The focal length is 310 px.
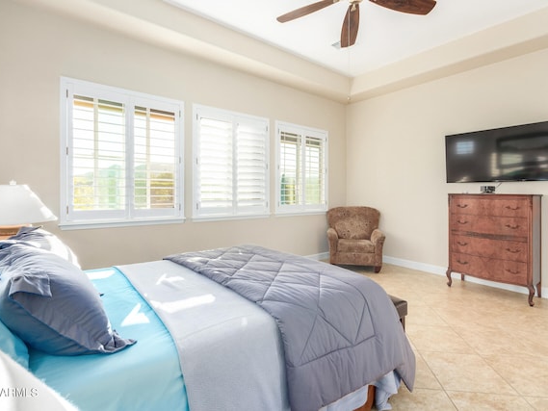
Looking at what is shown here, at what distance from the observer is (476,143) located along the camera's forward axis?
387cm

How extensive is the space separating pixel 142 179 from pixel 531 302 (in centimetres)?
437

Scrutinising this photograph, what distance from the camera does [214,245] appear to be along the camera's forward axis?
4.04m

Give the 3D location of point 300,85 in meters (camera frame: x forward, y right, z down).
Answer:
(4.69, 0.40, -1.84)

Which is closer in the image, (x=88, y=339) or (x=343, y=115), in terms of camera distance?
(x=88, y=339)

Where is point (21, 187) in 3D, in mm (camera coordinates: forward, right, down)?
(2380, -1928, -140)

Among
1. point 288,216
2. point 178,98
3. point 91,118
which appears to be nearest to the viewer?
point 91,118

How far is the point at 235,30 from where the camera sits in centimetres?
365

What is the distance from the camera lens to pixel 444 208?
14.2 ft

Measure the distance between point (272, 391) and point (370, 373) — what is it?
53 cm

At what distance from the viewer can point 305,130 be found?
505 centimetres

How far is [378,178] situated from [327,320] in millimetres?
4143

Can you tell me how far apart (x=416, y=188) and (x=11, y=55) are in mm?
5021

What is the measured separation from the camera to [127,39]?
336 centimetres

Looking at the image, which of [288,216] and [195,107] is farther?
[288,216]

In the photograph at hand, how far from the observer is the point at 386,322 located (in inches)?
63.9

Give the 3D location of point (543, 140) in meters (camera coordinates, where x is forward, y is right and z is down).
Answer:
(3.33, 2.96, -0.72)

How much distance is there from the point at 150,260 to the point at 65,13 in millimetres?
2586

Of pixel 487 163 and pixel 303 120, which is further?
pixel 303 120

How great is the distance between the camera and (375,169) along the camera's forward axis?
5217 mm

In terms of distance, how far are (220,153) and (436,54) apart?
3.12 m

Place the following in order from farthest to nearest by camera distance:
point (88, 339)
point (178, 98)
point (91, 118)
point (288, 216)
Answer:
point (288, 216), point (178, 98), point (91, 118), point (88, 339)

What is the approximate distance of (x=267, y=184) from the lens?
455 cm
